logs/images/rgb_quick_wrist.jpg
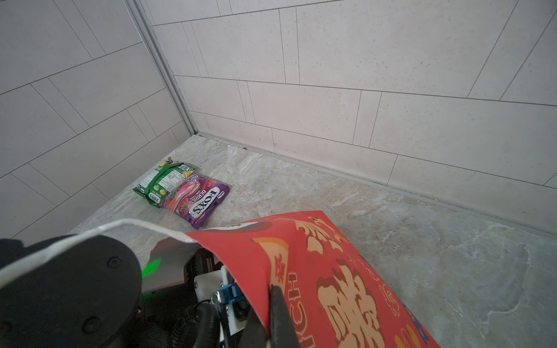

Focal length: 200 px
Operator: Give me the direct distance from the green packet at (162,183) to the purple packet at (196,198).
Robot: 13.7cm
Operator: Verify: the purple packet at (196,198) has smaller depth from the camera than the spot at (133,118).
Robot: yep
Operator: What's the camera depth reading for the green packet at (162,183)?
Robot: 58.2cm
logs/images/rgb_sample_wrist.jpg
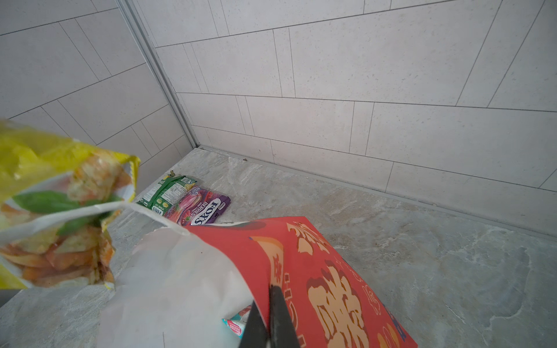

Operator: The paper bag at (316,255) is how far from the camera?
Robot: 15.2cm
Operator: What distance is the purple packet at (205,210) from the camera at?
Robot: 53.4cm
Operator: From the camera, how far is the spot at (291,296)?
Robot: 11.3cm
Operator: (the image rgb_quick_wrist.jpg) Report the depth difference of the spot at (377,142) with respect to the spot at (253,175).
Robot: -13.5cm
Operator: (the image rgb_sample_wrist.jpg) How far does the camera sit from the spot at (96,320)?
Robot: 40.6cm
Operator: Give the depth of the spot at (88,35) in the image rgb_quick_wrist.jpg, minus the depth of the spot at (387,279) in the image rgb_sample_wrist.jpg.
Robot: 17.9cm
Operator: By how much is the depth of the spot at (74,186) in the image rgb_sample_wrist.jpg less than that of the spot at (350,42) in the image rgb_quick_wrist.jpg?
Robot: 22.9cm
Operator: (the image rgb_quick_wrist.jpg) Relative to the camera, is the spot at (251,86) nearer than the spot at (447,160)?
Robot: nope
